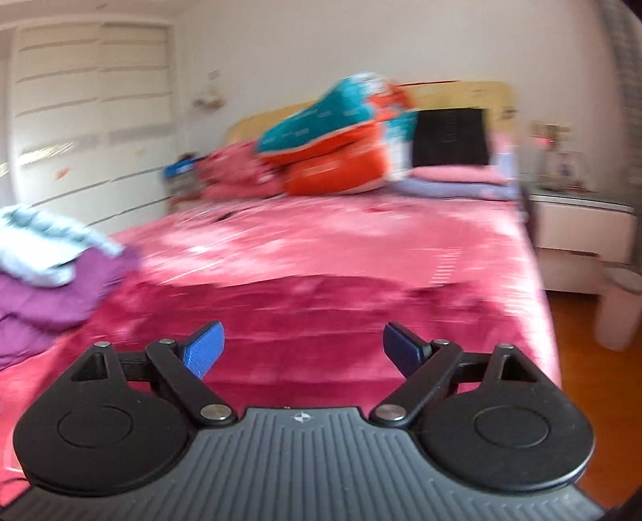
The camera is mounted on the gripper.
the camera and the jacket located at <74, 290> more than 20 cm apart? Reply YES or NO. YES
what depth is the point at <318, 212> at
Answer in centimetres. 101.9 cm
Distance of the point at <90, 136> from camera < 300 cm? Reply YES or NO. YES
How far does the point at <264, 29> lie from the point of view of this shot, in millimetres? 1622 mm
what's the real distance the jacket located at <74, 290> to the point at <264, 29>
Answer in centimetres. 211.1 cm
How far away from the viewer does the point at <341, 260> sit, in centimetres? 59.4 cm
